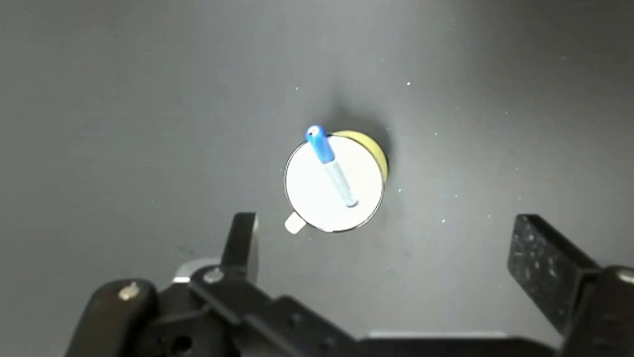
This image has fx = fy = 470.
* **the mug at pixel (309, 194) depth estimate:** 18.2 in
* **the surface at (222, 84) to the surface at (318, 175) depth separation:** 3.8 in
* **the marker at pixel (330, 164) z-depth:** 17.7 in
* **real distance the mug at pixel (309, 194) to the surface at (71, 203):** 14.7 in
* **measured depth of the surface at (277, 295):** 23.1 in
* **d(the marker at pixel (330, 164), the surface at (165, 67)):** 10.2 in
